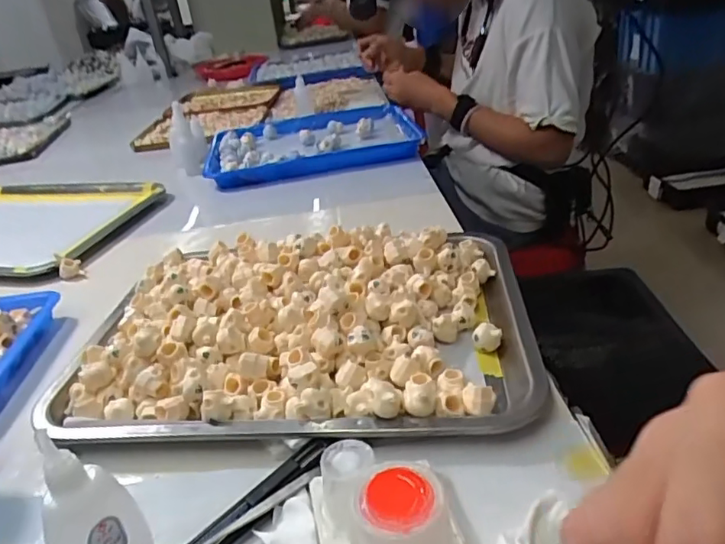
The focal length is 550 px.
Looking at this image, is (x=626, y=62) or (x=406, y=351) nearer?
(x=406, y=351)

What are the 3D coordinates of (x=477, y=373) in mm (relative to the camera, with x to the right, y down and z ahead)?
(81, 72, 394)

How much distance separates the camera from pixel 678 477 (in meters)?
0.112

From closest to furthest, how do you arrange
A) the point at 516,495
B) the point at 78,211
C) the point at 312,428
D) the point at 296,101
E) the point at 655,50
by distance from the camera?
1. the point at 516,495
2. the point at 312,428
3. the point at 78,211
4. the point at 296,101
5. the point at 655,50

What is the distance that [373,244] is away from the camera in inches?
19.66

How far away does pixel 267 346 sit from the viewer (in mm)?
412

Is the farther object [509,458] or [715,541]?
[509,458]

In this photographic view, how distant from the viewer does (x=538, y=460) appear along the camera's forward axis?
0.326 metres

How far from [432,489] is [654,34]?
259.4 cm

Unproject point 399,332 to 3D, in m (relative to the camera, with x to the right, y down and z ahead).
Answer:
(0.027, 0.045, 0.414)

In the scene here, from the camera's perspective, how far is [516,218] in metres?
1.077

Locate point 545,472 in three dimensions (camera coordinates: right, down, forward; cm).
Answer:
(10.5, 11.5, 31.7)

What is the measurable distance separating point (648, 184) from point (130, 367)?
2.388 m

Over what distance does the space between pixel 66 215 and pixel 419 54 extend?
740 millimetres

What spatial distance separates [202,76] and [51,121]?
419 mm

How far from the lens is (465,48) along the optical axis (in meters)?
1.105

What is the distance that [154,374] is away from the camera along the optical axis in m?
0.379

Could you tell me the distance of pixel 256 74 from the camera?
127.1 cm

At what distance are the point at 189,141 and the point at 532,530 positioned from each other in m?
0.751

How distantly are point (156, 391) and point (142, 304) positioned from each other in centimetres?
11.3

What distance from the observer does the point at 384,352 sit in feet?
1.302

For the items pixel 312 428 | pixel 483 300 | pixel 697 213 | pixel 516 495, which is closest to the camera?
pixel 516 495
